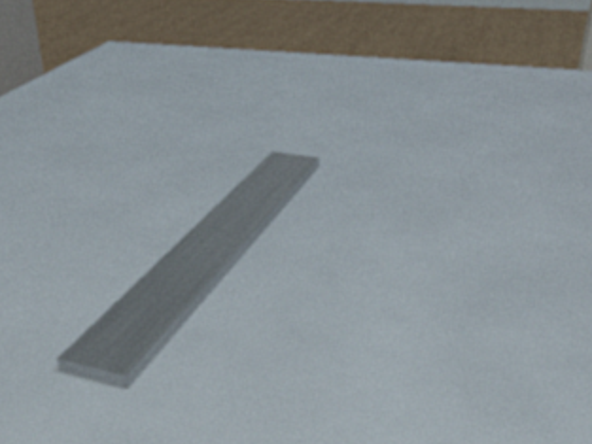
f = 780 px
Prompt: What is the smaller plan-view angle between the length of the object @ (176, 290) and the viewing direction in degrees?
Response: 19

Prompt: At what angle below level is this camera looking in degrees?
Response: 26

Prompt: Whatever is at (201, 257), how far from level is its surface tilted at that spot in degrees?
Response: 0

